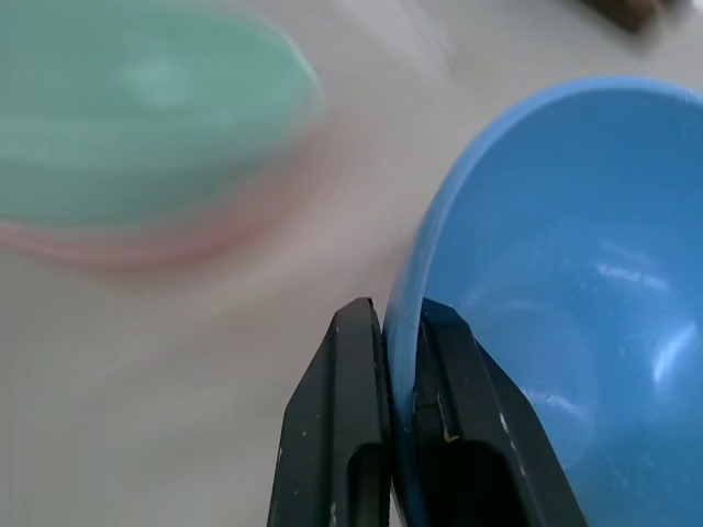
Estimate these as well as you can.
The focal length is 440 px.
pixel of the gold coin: not found
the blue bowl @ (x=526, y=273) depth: 13.3 centimetres
